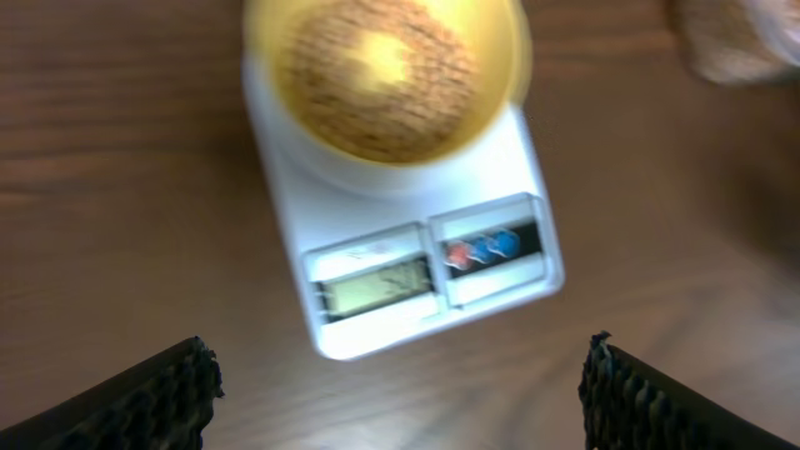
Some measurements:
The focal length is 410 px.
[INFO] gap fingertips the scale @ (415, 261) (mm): 136
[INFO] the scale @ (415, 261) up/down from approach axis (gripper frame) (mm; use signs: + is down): 48
